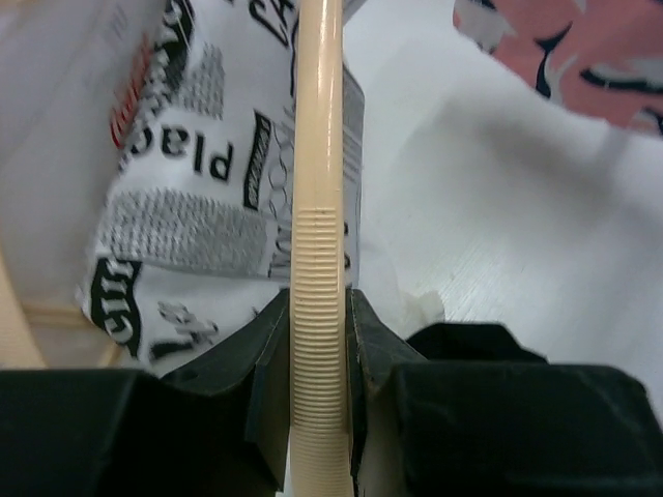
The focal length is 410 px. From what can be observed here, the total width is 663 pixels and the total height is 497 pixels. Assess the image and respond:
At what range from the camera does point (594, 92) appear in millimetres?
356

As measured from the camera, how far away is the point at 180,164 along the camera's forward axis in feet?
0.620

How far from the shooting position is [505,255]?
0.477 metres

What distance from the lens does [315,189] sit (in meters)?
0.121

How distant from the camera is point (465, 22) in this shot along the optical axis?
1.349ft

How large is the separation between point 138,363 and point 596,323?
1.492 feet

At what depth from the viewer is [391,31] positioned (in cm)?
62.0

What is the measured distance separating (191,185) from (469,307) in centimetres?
36.5

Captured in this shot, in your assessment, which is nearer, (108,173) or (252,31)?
(108,173)

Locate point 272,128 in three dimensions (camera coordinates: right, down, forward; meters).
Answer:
(-0.037, -0.075, 0.244)

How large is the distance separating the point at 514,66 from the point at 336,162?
37.4cm

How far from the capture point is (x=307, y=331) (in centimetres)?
11.8

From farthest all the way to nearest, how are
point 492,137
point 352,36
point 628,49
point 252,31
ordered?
1. point 352,36
2. point 492,137
3. point 628,49
4. point 252,31

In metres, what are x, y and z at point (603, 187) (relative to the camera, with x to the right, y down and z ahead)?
(0.324, -0.080, 0.482)

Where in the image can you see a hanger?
(318, 186)

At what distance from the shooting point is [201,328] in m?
0.191

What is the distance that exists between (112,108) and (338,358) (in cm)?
16.4

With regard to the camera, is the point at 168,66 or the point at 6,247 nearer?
the point at 6,247
